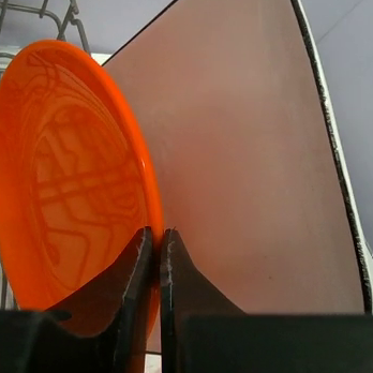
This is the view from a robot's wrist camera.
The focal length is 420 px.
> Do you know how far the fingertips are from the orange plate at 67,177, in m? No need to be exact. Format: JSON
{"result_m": 0.07}
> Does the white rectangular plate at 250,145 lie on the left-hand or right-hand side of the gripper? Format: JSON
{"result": "right"}
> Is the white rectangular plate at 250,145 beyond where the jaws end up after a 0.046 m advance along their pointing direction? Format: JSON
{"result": false}
